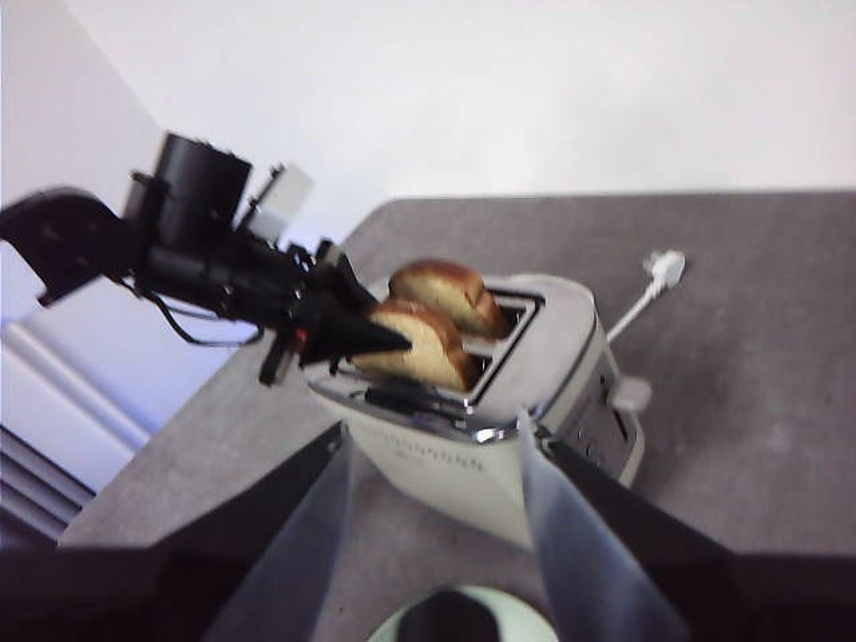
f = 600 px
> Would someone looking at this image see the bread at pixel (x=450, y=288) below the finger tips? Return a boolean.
False.
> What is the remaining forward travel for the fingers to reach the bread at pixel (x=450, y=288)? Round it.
33cm or so.
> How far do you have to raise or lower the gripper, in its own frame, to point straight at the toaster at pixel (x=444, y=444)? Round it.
It's 16cm down.
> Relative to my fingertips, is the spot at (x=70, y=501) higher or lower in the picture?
In the picture, the spot at (x=70, y=501) appears lower than the fingertips.
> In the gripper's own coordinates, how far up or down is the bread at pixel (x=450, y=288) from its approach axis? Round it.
Go 8cm down.
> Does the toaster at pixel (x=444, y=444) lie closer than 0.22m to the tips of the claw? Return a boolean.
False
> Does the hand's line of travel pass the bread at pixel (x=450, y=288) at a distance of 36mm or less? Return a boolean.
False
